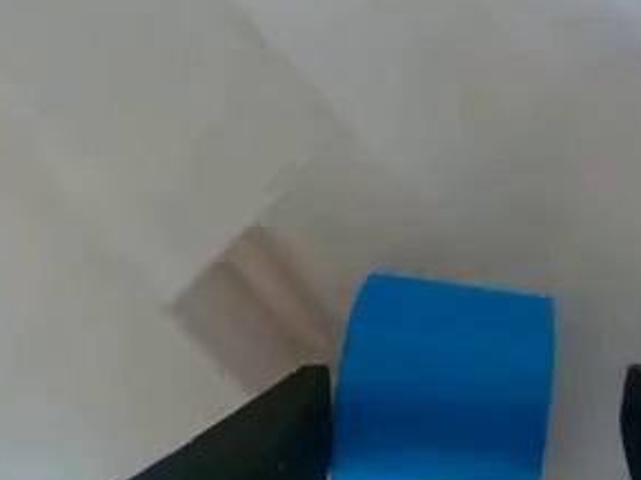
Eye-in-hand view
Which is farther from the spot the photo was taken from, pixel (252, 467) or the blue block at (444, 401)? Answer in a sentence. From the camera's viewpoint, the farther of pixel (252, 467) and the blue block at (444, 401) is the blue block at (444, 401).
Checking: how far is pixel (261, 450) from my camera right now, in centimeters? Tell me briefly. Pixel (261, 450) is at a depth of 7.7 centimeters.
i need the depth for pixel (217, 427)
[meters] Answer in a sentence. Seen from the camera, pixel (217, 427) lies at a depth of 0.084 meters.
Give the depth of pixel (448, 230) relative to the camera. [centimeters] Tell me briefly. The z-distance from the camera to pixel (448, 230) is 11.4 centimeters.
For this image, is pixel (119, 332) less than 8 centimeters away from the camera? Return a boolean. False
